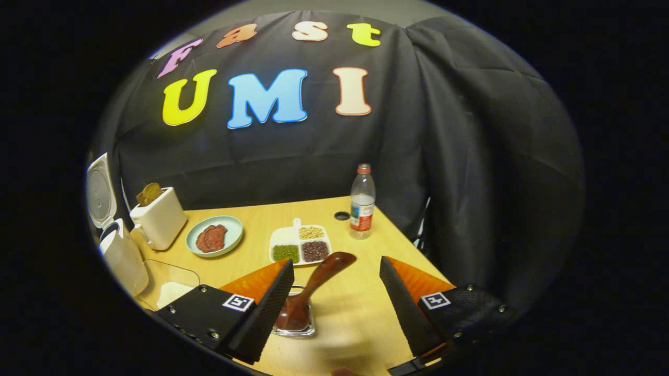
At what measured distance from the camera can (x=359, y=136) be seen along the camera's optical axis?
2.398 feet

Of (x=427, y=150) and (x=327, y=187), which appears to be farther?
(x=327, y=187)

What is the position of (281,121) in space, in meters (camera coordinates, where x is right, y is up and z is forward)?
(-0.230, 0.336, 0.637)

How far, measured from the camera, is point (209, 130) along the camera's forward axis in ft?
1.798

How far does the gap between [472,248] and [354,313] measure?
1.868 feet

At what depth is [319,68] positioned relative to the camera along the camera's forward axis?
57.8cm

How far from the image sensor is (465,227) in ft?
1.645

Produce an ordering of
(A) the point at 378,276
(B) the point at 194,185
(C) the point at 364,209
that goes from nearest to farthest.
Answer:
(A) the point at 378,276, (C) the point at 364,209, (B) the point at 194,185

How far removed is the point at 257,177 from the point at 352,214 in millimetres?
486

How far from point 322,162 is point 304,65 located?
1.792ft

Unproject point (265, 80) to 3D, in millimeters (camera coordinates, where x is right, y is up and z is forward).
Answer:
(-310, 556, 542)

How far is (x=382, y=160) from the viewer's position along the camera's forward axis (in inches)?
30.63

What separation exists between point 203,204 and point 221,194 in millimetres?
133

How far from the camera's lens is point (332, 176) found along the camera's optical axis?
775mm

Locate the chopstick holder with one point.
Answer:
(302, 333)

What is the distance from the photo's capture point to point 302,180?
0.750 m

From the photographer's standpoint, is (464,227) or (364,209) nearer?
(364,209)

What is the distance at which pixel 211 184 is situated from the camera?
63.2cm
